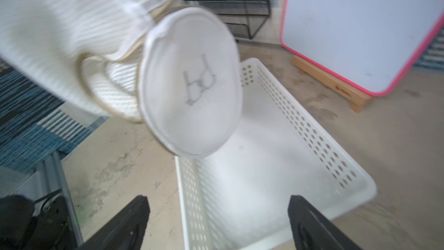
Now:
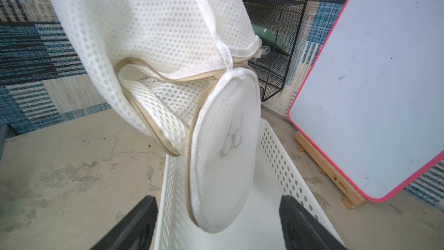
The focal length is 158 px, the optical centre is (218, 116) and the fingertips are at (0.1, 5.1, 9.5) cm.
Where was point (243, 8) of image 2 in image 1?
out of view
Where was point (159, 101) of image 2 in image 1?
[114, 86]
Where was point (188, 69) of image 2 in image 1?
[126, 42]
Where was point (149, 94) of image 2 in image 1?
[105, 82]
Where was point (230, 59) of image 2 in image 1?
[147, 17]
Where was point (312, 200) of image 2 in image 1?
[308, 118]
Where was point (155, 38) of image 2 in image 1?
[83, 27]
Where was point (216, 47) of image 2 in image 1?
[127, 12]
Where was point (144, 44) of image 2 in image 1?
[81, 37]
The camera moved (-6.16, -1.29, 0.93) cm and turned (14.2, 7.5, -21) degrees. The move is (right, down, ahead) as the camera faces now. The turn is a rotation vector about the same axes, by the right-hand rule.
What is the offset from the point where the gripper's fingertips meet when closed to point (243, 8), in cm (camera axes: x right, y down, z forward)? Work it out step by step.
In image 1: out of view, so can't triangulate
Estimated depth ≈ 15.4 cm
Right of the camera ≈ 2.5 cm
Down from the camera ≈ -9.8 cm
From the fingertips = (right, down, depth) - fingertips = (2.5, -9.8, 15.4) - (0.1, 5.1, 9.5) = (2.4, -14.9, 5.9) cm
Between the fingers? no
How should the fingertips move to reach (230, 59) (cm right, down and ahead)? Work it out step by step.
In image 1: (147, 17)
Lens distortion: small
Without the rotation = (147, 17) rotated by (-14.2, -7.5, 21) degrees = (164, 41)
Disparity in x = 164 - 230 = -66 px
Pixels from centre = 164 - 218 = -54 px
Depth = (focal length * move right - pixels from centre * move ahead) / disparity = (158 * (-6.16) - (-54) * 0.93) / (-66) = (-973.28 - (-50.22)) / (-66) = -923.06 / (-66) = 14.0 cm
Right of the camera ≈ 1.1 cm
Down from the camera ≈ -4.7 cm
From the fingertips = (right, down, depth) - fingertips = (1.1, -4.7, 14.0) - (0.1, 5.1, 9.5) = (1.0, -9.8, 4.5) cm
Between the fingers? no
